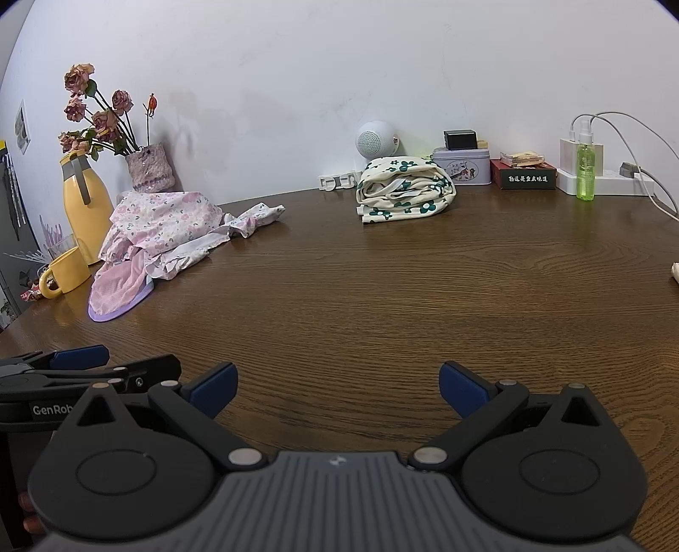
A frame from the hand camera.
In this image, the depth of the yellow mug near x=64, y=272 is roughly 0.52 m.
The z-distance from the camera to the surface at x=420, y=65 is 0.49 m.
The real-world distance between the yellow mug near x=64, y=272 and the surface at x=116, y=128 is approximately 0.43 m.
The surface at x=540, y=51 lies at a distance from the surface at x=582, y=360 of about 0.57 m.
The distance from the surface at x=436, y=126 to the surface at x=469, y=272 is 0.41 m.
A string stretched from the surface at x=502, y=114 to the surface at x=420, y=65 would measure 0.18 m.
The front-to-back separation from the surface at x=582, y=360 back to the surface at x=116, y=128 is 0.50 m.
